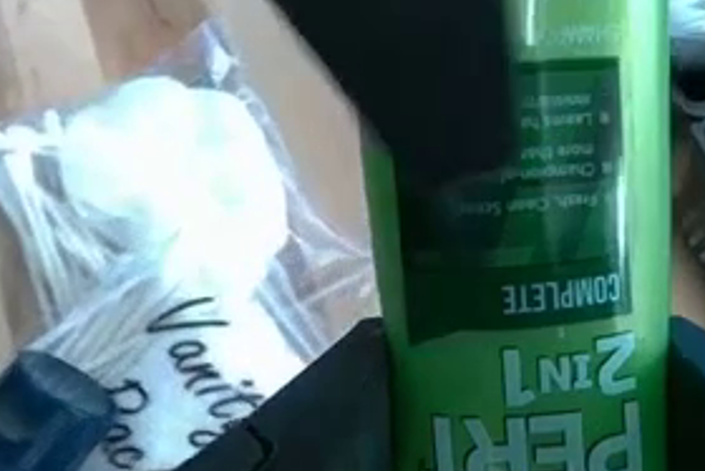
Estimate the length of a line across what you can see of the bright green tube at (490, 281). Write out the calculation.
True size ≈ 3.2 cm
Opposite edges: (377, 283), (667, 279)
Size in pixels = √((667 - 377)² + (283 - 279)²) = 290 px
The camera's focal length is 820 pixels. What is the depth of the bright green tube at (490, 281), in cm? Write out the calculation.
Depth = focal length × true size / size in pixels = 820 × 3.2 / 290 = 9.0 cm
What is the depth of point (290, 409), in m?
0.08
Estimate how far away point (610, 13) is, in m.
0.08
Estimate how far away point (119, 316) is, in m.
0.21
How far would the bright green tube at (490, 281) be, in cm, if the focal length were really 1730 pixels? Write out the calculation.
Depth = focal length × true size / size in pixels = 1730 × 3.2 / 290 = 19.1 cm
